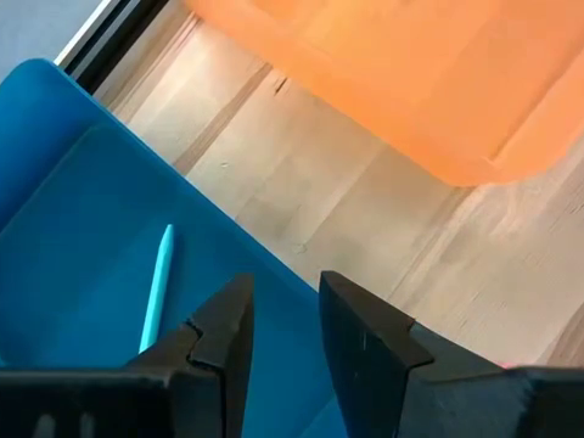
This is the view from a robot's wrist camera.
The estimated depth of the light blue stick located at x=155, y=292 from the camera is 23.5 cm.
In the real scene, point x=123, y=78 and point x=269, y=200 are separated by 13.9 cm, point to point.
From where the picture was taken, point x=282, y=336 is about 23.1 cm away.
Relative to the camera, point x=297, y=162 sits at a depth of 24.9 cm.
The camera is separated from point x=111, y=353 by 23.9 cm.
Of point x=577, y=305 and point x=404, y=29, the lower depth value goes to point x=577, y=305.
